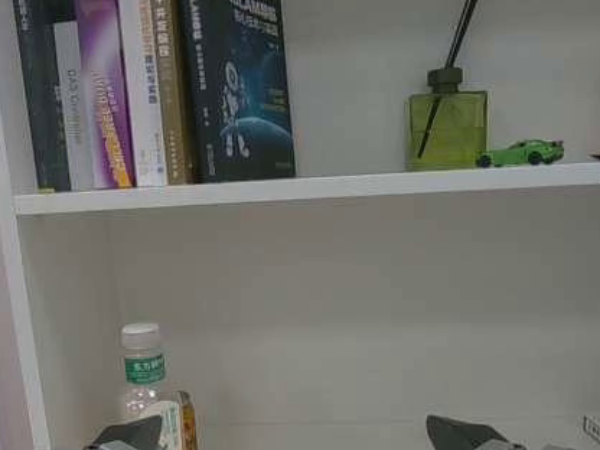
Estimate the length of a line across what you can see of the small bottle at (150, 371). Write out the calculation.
Real span ≈ 3.8 cm
Edges: (126, 371), (165, 372)
Span in the image = √((165 − 126)² + (372 − 371)²) = 39 px
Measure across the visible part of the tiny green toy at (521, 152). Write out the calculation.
Real span ≈ 7.0 cm
Edges: (480, 154), (562, 151)
Span in the image = √((562 − 480)² + (154 − 151)²) = 82 px
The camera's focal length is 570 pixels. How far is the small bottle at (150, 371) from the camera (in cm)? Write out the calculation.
Depth = focal length × real span ÷ span in the image = 570 × 3.8 ÷ 39 = 55.5 cm
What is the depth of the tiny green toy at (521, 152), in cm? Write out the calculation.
Depth = focal length × real span ÷ span in the image = 570 × 7.0 ÷ 82 = 48.7 cm
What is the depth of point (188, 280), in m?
0.740
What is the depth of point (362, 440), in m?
0.714
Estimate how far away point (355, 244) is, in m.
0.716
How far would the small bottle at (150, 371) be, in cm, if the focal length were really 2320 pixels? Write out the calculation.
Depth = focal length × real span ÷ span in the image = 2320 × 3.8 ÷ 39 = 226.1 cm
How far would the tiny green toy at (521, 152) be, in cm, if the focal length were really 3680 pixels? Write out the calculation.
Depth = focal length × real span ÷ span in the image = 3680 × 7.0 ÷ 82 = 314.1 cm
